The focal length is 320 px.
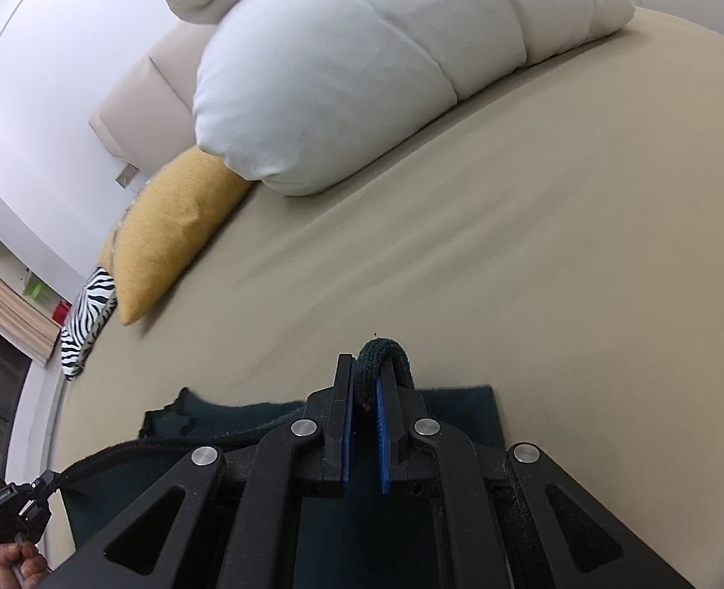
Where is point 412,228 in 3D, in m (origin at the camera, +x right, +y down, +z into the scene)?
(0.041, -0.053, 0.252)

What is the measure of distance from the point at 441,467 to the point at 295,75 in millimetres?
334

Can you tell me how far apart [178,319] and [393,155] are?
0.36 meters

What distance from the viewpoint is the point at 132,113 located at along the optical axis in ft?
4.19

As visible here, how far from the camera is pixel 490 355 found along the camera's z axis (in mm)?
163

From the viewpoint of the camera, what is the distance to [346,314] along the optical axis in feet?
0.78

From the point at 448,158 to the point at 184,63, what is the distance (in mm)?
1766

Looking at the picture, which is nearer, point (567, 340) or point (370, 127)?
point (567, 340)

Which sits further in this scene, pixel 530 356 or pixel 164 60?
pixel 164 60

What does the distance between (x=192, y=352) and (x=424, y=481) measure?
340mm

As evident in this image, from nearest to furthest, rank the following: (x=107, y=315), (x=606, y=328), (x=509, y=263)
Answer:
1. (x=606, y=328)
2. (x=509, y=263)
3. (x=107, y=315)

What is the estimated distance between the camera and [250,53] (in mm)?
243

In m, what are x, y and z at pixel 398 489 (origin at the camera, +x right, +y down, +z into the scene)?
(0.008, 0.045, 0.065)

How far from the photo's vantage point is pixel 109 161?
5.121 feet

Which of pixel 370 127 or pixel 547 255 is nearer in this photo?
pixel 547 255

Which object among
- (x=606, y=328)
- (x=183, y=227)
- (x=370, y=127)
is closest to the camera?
(x=606, y=328)

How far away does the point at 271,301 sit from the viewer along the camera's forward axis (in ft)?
0.99

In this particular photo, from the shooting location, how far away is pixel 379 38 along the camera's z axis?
0.25 metres

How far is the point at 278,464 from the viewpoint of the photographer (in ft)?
0.21

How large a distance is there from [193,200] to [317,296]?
0.37m

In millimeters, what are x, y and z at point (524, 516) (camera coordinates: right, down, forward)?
(34, 47, 49)

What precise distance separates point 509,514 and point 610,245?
175mm

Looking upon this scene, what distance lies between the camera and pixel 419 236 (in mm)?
243
